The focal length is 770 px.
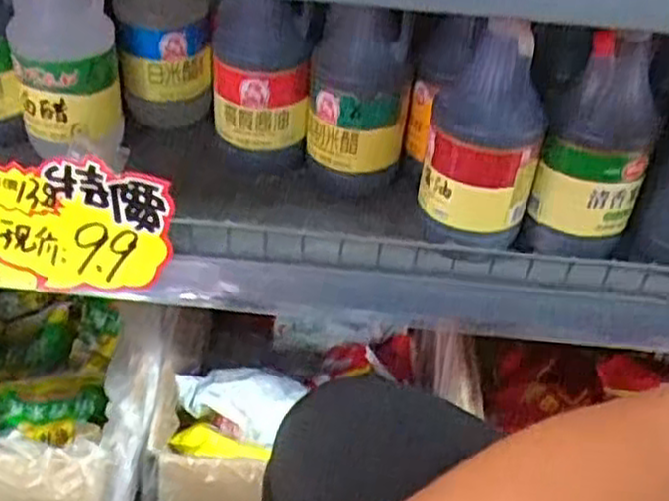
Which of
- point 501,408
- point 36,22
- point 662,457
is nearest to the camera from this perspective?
point 662,457

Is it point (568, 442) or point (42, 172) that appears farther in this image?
point (42, 172)

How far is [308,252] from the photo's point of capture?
1.974ft

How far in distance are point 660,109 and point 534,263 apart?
0.209 meters

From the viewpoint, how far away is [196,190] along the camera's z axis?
2.352 feet

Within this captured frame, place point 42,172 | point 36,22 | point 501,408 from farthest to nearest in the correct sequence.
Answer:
point 501,408 → point 36,22 → point 42,172

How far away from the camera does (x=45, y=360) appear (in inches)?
32.86

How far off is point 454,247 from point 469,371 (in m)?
0.141

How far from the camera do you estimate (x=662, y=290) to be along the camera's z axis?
2.003 ft

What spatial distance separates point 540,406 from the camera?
801mm

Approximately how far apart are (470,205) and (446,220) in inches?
0.93

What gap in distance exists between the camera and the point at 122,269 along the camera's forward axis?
0.605 meters

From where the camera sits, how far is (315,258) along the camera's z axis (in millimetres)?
606

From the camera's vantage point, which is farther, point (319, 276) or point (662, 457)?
point (319, 276)

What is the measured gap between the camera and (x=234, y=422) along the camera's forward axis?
26.15 inches

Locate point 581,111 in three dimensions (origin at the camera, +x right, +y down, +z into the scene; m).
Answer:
(0.205, -0.116, 0.642)

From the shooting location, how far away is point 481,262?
0.607 m

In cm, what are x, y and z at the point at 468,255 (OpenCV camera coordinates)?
(10.5, 0.4, 60.3)

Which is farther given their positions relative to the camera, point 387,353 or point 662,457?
point 387,353

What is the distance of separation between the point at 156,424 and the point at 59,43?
0.327 m

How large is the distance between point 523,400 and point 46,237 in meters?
0.497

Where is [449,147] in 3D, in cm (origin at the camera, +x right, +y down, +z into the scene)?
(8.6, -7.6, 57.2)

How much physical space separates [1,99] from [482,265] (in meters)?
0.430
